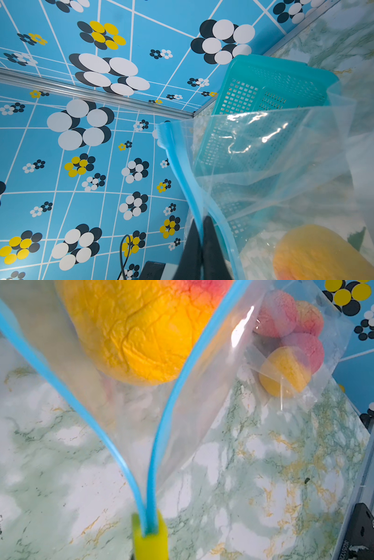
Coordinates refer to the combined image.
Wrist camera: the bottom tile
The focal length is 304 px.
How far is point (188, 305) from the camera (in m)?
0.121
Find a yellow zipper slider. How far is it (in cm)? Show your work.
Location: (149, 549)
Endpoints: (134, 548), (168, 546)
Size in pixels = √((168 − 134)² + (548 − 546)²) = 34 px
True size ≈ 1.0 cm
Depth = focal length × true size ÷ size in pixels = 304 × 1.0 ÷ 34 = 8.9 cm
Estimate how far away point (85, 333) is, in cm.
13.3
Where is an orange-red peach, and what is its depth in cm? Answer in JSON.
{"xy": [142, 280], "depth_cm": 11.9}
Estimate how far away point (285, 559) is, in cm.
34.6
